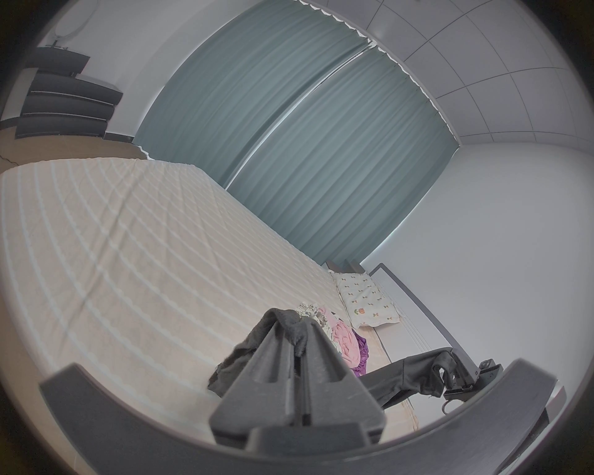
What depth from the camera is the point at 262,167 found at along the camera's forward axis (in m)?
1.553

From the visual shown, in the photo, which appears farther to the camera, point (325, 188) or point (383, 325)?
point (325, 188)

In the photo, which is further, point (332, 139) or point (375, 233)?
point (375, 233)

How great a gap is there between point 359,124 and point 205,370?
2082mm

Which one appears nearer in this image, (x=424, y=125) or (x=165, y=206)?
(x=165, y=206)

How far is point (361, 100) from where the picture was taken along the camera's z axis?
132.8 centimetres

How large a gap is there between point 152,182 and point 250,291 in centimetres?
69.7

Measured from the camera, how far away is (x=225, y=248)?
69.9 centimetres

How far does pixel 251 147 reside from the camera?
4.825 ft

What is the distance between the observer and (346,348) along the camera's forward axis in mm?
607

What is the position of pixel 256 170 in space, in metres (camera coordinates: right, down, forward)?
(-0.410, -0.687, 1.561)

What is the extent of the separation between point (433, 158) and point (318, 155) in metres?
1.522

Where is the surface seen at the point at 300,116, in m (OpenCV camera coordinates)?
(0.045, -1.225, 1.391)

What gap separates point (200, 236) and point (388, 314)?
4.327ft

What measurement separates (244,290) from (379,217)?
173.1 centimetres

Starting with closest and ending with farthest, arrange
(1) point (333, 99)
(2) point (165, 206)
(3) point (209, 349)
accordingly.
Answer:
(3) point (209, 349) → (2) point (165, 206) → (1) point (333, 99)

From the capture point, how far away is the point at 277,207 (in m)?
1.696

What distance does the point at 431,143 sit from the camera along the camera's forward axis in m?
1.454

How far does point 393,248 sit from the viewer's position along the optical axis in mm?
1619

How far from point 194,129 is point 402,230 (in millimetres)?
2606

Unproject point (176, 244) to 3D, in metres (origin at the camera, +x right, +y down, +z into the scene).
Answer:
(-0.420, 0.025, 0.485)

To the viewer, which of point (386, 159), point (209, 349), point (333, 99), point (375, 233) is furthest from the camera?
point (375, 233)

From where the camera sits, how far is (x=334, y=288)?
4.359 ft
